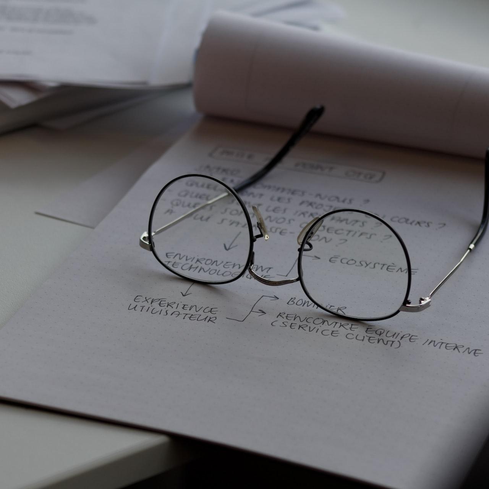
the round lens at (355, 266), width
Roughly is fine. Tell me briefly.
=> Approximately 5 centimetres.
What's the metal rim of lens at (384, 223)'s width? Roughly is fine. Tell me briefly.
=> About 5 centimetres.
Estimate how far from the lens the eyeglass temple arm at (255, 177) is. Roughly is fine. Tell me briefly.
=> Roughly 41 centimetres from the viewpoint.
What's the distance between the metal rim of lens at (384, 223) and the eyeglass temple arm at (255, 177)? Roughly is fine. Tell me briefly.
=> Close to 9 centimetres.
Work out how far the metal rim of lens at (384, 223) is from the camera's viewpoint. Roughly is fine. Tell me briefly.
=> Depth: 34 centimetres.
